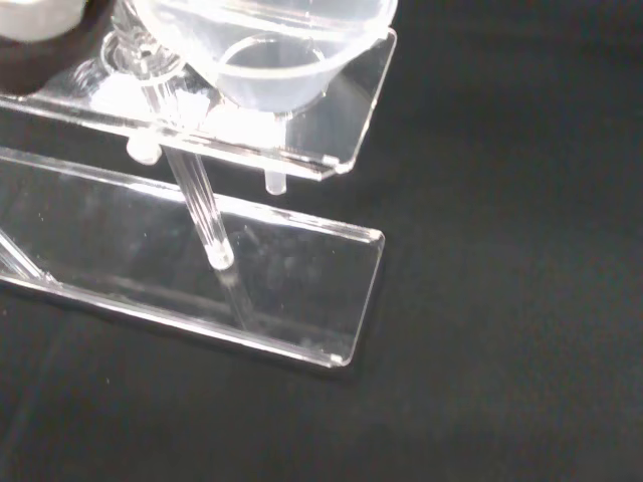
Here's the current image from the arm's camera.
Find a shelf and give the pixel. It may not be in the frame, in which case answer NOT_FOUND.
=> (348, 115)
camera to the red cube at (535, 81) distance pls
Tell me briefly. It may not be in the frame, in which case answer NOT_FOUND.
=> NOT_FOUND
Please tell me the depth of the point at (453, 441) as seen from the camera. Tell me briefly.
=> The point at (453, 441) sits 0.340 metres from the camera.
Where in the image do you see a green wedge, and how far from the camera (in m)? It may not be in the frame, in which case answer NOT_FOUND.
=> NOT_FOUND
